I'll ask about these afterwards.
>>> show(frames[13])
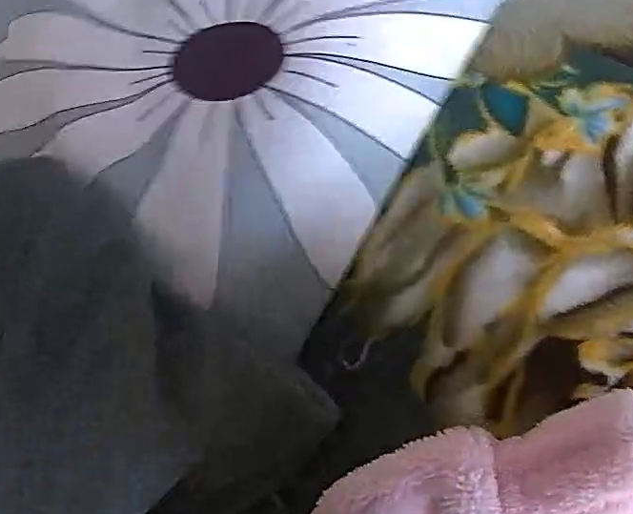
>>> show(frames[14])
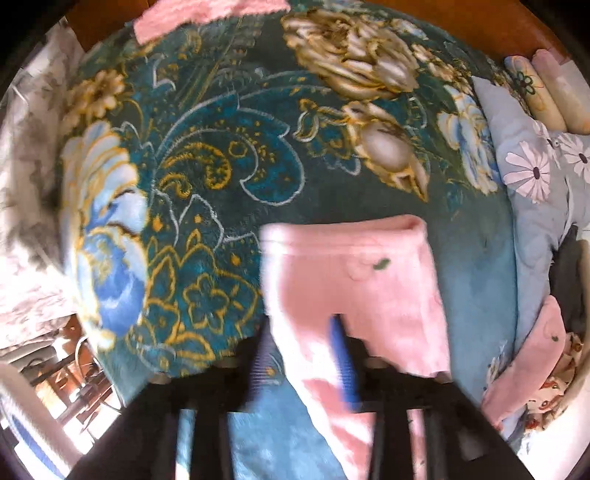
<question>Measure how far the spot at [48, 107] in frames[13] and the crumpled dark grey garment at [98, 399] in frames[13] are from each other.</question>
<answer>0.133 m</answer>
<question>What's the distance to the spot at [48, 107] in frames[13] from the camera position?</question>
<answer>Depth: 0.225 m.</answer>
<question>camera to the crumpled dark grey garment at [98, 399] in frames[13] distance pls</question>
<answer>About 0.160 m.</answer>
